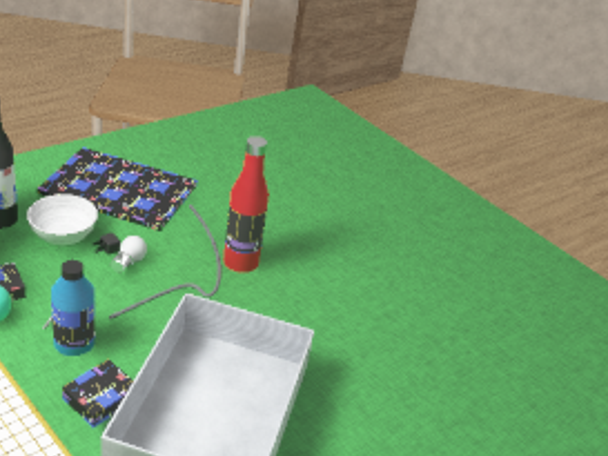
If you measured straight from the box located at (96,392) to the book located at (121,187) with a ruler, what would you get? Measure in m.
approx 0.51 m
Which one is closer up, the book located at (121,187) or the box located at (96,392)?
Pretty sure it's the box.
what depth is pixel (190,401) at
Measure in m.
1.08 m, roughly.
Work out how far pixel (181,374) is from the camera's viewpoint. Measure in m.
Pixel (181,374) sits about 1.11 m away.
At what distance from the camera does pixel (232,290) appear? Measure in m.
Depth: 1.28 m.
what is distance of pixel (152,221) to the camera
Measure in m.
Somewhere near 1.38 m.
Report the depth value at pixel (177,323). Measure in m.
About 1.13 m from the camera.
